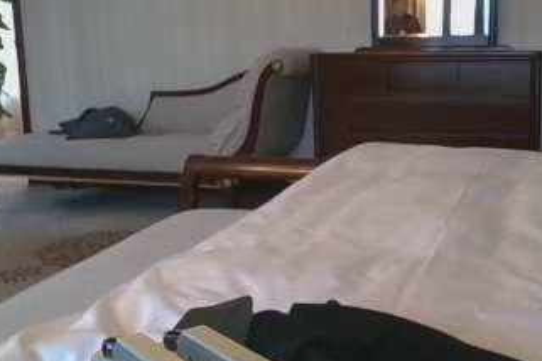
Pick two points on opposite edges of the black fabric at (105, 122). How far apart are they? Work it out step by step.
Physical size ≈ 43.0 cm
Edge pixels: (59, 124), (133, 121)
Apparent size = √((133 - 59)² + (124 - 121)²) = 74 px
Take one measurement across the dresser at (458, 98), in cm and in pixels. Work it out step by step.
Physical size ≈ 108.4 cm
Edge pixels: (315, 104), (539, 96)
Apparent size = √((539 - 315)² + (104 - 96)²) = 224 px
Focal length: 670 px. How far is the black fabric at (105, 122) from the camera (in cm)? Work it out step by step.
Depth = focal length · physical size / apparent size = 670 · 43.0 / 74 = 389.3 cm
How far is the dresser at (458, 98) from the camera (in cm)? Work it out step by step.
Depth = focal length · physical size / apparent size = 670 · 108.4 / 224 = 324.2 cm
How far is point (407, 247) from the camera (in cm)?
96.3
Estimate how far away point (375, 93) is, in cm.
324.8
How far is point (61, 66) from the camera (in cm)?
405.2
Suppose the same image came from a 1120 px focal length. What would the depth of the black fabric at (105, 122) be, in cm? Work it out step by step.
Depth = focal length · physical size / apparent size = 1120 · 43.0 / 74 = 650.8 cm
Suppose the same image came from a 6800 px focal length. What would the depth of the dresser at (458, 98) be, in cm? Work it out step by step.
Depth = focal length · physical size / apparent size = 6800 · 108.4 / 224 = 3290.7 cm
